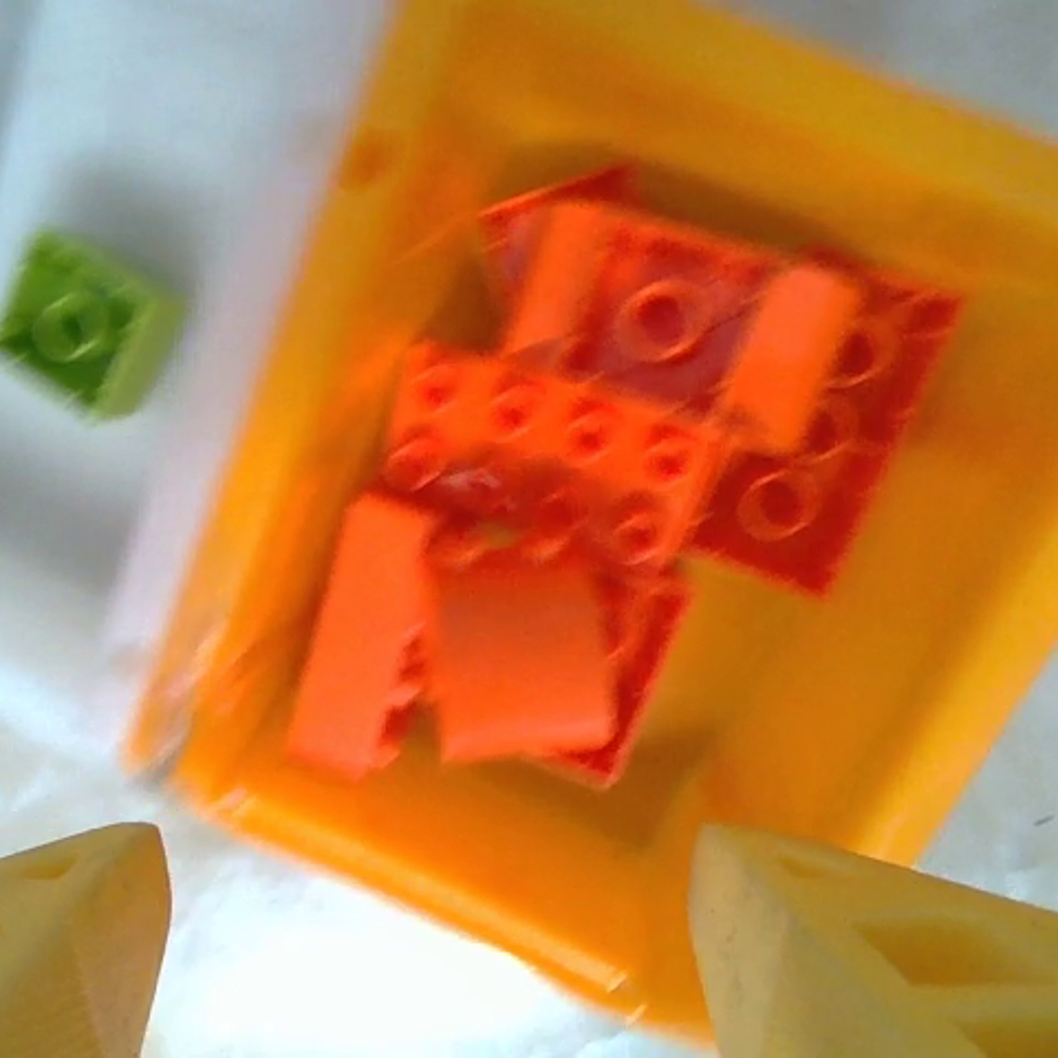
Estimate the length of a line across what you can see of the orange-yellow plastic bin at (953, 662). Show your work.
Actual size ≈ 17.0 cm
Opposite edges: (486, 942), (843, 65)
Size in pixels = √((843 - 486)² + (942 - 65)²) = 947 px
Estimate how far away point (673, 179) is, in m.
0.162
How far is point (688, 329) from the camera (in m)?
0.154
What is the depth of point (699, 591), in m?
0.200
